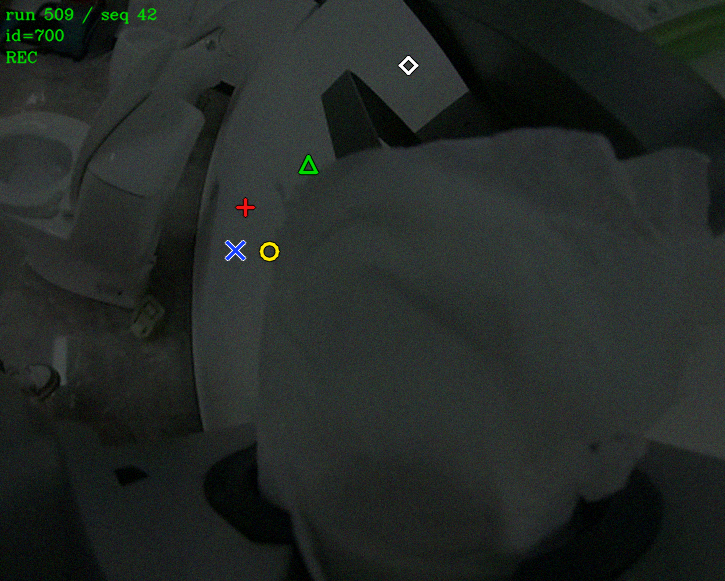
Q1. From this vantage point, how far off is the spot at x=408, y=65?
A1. 19.0 centimeters

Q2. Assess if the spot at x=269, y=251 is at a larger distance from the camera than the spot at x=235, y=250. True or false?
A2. false

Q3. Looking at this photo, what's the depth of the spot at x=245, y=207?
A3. 47.6 centimeters

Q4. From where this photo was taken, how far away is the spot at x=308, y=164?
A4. 30.4 centimeters

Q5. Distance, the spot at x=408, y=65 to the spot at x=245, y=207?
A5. 39.9 centimeters

